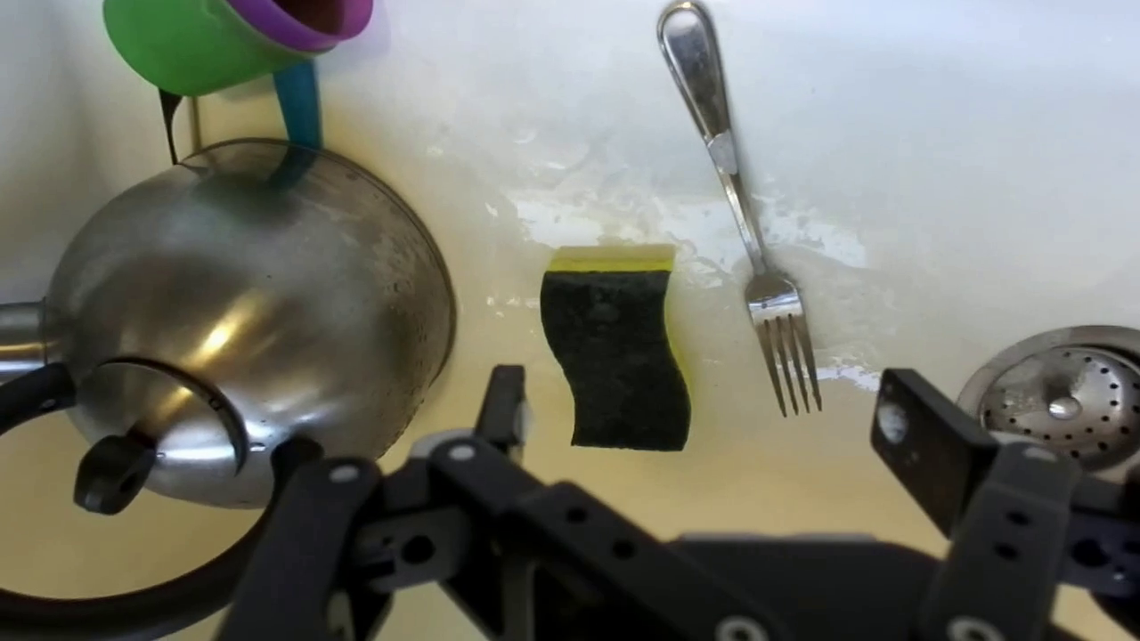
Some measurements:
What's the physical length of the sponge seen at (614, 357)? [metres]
0.12 m
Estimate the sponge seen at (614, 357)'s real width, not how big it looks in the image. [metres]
0.06 m
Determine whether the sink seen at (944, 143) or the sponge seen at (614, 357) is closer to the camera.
the sink
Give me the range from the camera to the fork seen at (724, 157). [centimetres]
31 cm
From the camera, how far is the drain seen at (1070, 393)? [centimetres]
35 cm
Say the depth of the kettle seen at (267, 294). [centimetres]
29 cm
